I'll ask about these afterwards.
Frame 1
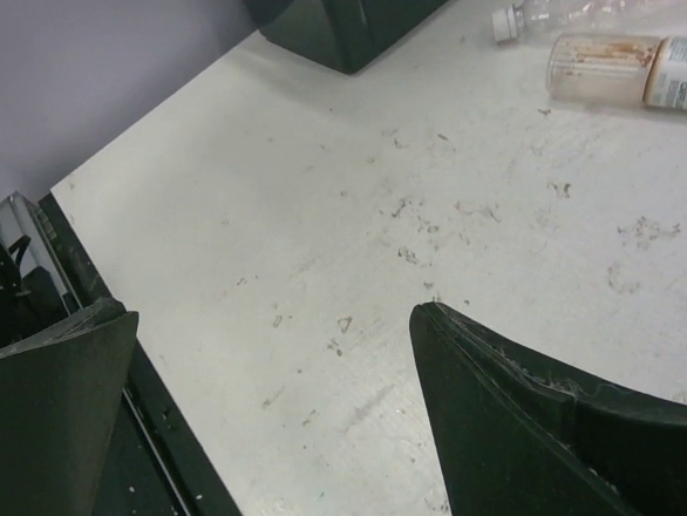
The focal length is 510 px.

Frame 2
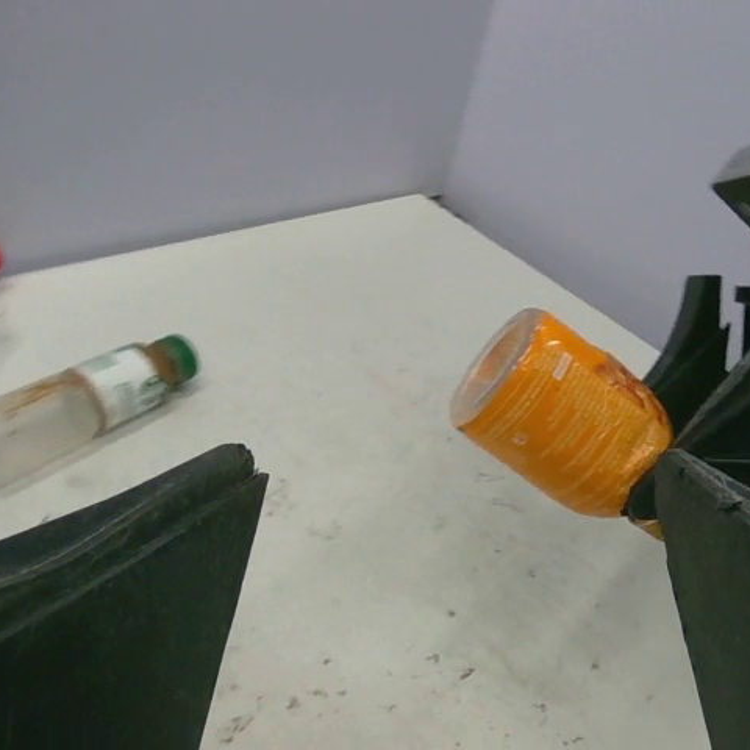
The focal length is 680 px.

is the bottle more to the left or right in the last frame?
left
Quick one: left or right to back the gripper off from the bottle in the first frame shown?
left
